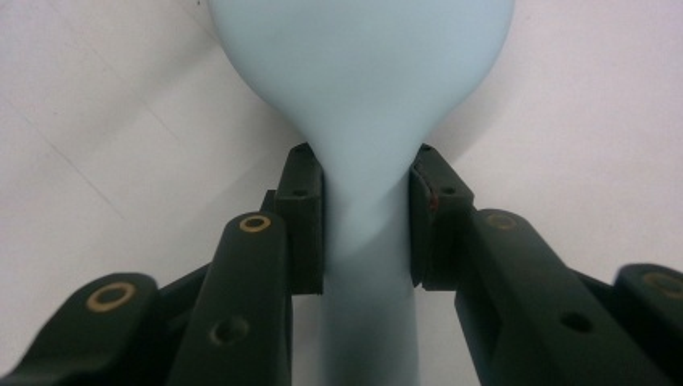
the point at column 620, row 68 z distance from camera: 4.6 inches
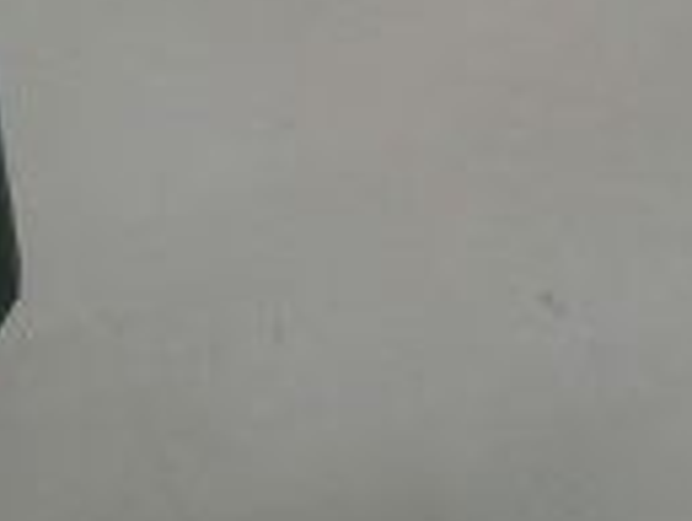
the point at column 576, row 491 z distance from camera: 6.3 inches
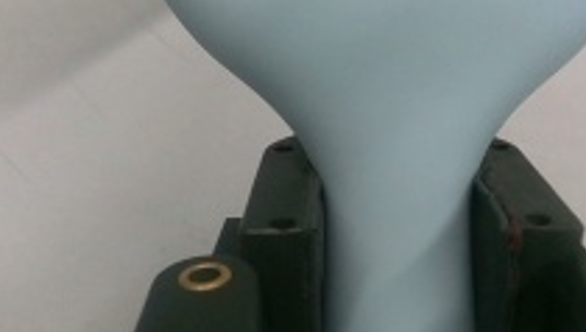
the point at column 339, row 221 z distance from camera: 3.6 inches
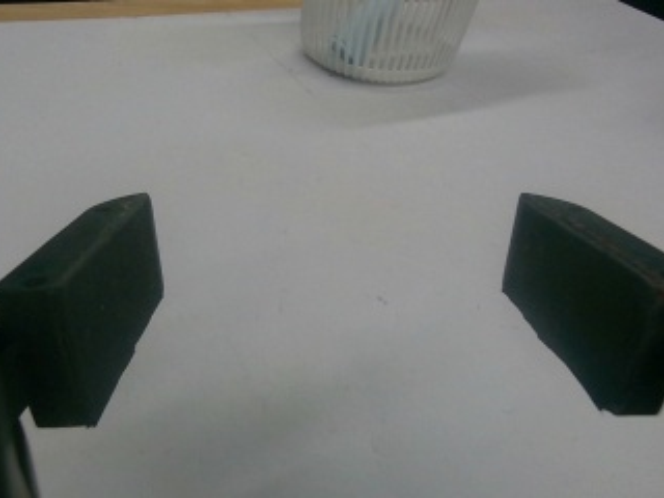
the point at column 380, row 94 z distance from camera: 12.8 inches
